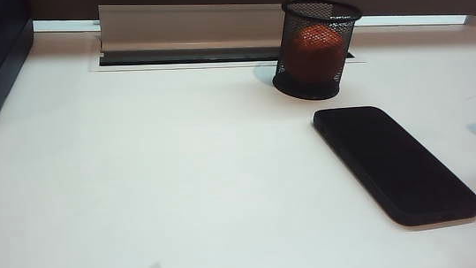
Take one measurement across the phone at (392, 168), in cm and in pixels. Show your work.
Physical size ≈ 15.5 cm
Edges: (328, 109), (449, 220)
Size in the image = √((449 - 328)² + (220 - 109)²) = 164 px
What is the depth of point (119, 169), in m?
0.34
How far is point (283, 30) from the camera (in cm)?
47.0
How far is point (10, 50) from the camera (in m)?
0.45
